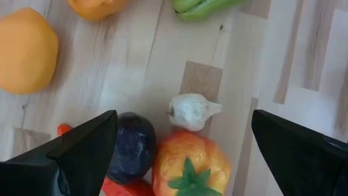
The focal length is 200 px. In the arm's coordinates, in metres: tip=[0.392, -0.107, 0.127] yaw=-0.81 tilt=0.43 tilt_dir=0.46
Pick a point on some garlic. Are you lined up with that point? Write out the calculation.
Garlic: at (192, 111)
Where the gripper would land: (161, 108)
Error right in the image ≈ 0.028 m
Error up in the image ≈ -0.001 m
Image right, in the arm's axes = (cos(yaw), sin(yaw)) = (cos(-0.81), sin(-0.81)) = (0.689, -0.724)
Image up, in the arm's axes = (-sin(yaw), cos(yaw)) = (0.724, 0.689)
Move = error right · image right + error up · image up = 0.028 · (0.689, -0.724) + (-0.001) · (0.724, 0.689) = (0.019, -0.021) m
New position = tip + move = (0.392, -0.107) + (0.019, -0.021) = (0.411, -0.128) m
Distance to move = √(0.019² + (-0.021)²) = 0.028 m
Lined up (within 0.02 m)? 0.028 ≥ 0.02, so no
